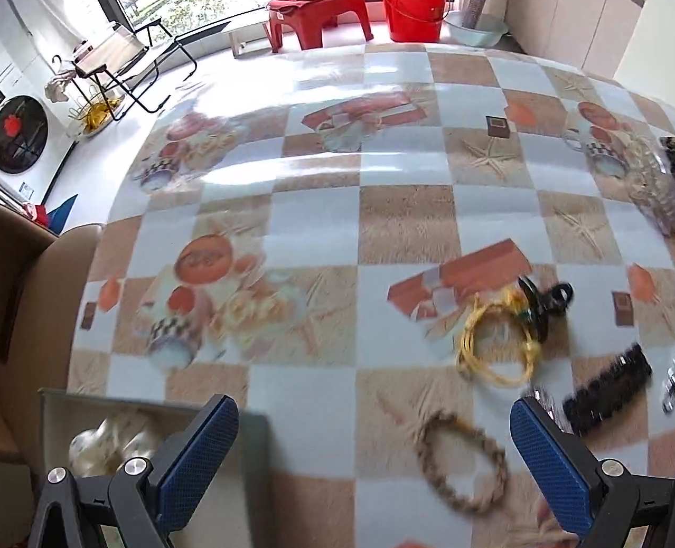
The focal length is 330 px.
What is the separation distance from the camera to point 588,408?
135 mm

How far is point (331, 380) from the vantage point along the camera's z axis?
178mm

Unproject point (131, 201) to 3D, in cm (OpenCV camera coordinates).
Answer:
(-20.8, -7.6, 27.6)

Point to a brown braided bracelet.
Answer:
[462, 471]

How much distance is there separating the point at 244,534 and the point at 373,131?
30.3 centimetres

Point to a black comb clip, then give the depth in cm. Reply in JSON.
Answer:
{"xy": [610, 389], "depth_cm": 13.6}

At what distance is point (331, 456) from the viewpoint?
0.16 m

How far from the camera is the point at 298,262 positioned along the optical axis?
213 mm

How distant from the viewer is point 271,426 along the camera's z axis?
172 mm

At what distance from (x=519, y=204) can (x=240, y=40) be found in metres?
1.94

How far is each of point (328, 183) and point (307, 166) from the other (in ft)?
0.09

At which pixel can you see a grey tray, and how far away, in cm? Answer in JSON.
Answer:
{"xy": [259, 450], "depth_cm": 15.9}

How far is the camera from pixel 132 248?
0.819 feet

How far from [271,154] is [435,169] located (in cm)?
13.3

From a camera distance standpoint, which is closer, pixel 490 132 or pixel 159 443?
pixel 159 443

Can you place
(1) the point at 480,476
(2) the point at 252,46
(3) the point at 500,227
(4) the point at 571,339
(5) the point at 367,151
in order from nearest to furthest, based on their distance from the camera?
(1) the point at 480,476
(4) the point at 571,339
(3) the point at 500,227
(5) the point at 367,151
(2) the point at 252,46

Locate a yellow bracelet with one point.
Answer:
(496, 345)

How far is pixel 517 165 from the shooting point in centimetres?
21.8

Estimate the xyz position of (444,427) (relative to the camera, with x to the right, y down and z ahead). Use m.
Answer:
(0.057, 0.083, 0.155)

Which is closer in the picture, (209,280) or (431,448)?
(431,448)

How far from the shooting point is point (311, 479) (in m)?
0.16
